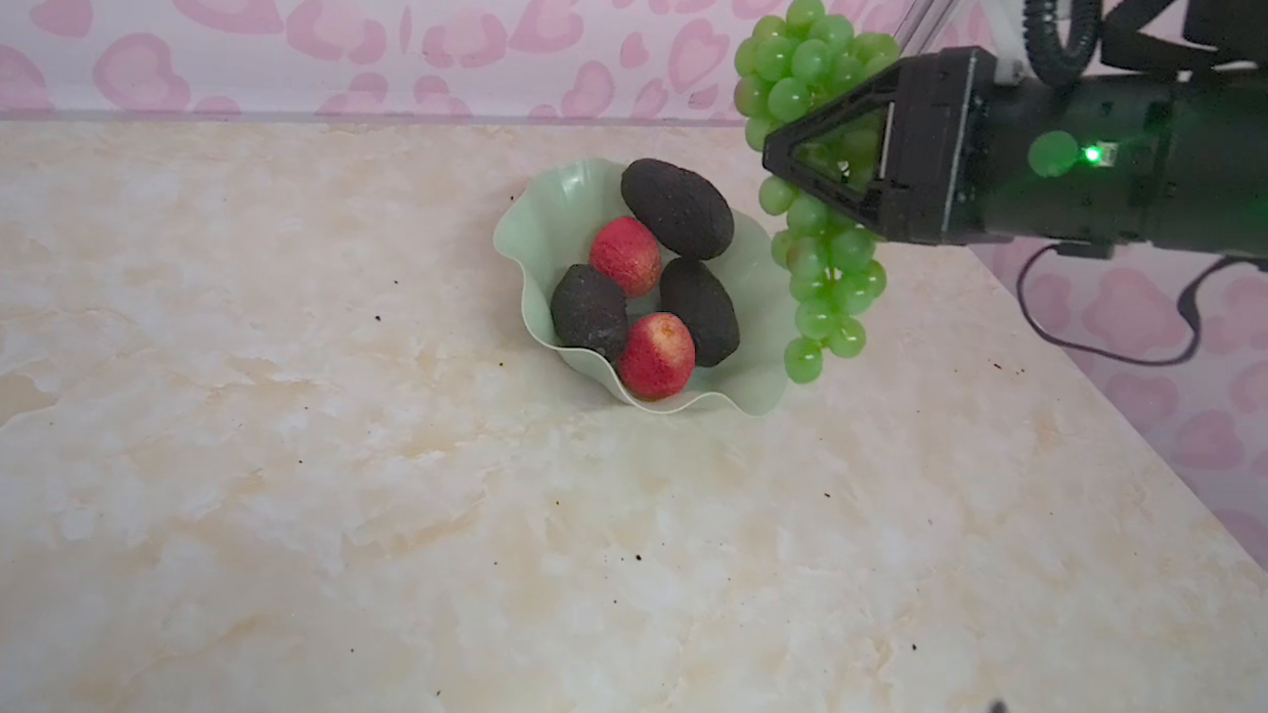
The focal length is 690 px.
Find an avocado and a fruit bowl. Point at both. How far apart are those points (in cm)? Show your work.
Avocado: pixel (672, 201), depth ≈ 50.3 cm
Fruit bowl: pixel (570, 201), depth ≈ 50.2 cm
Offset in the image plane ≈ 7.5 cm
Depth offset = 50.3 − 50.2 = 0.1 cm
Straight-line distance = √(offset in the image plane² + depth offset²) = √(7.5² + 0.1²) = 7.5 cm
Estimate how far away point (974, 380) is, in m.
0.619
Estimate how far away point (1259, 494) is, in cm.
63.2
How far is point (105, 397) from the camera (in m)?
0.365
